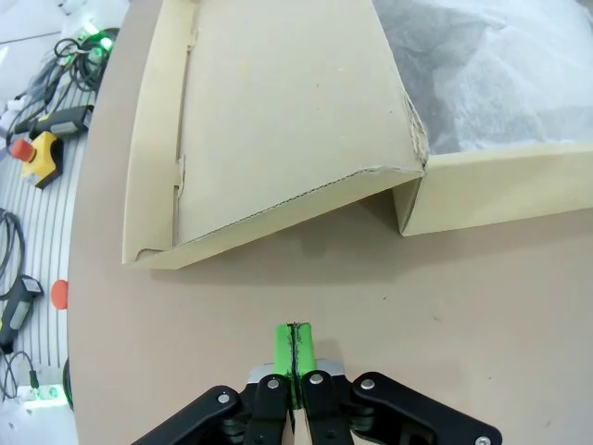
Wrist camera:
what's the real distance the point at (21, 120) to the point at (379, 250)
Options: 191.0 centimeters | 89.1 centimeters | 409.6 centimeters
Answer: 89.1 centimeters
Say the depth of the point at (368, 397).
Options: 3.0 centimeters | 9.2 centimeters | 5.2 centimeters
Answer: 9.2 centimeters
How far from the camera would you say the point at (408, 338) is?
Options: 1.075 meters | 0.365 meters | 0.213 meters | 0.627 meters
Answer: 0.213 meters
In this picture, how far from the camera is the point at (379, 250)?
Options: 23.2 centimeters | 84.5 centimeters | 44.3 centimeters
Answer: 23.2 centimeters
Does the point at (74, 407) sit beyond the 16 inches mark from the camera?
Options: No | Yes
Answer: No
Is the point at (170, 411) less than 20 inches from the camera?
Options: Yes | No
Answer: Yes
